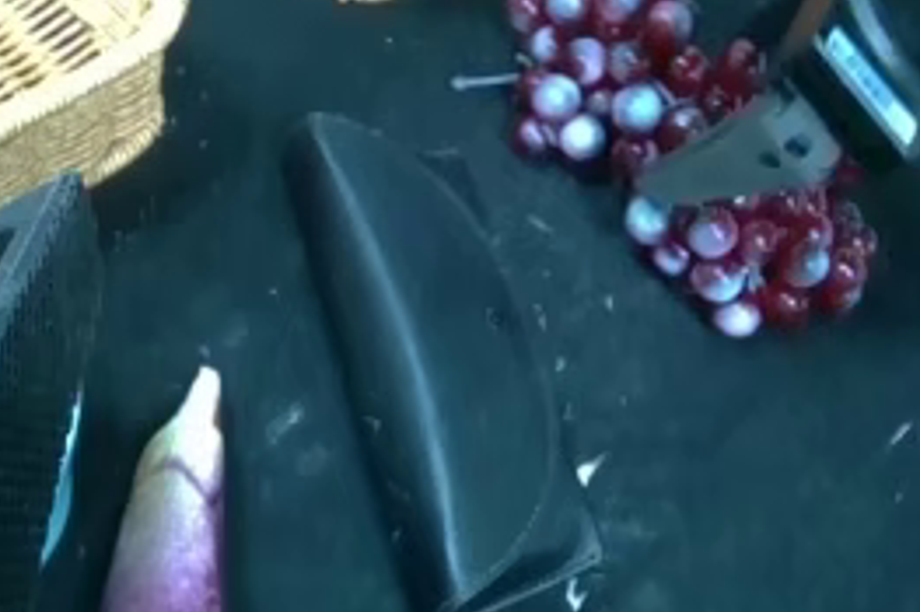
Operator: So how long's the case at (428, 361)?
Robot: 0.165 meters
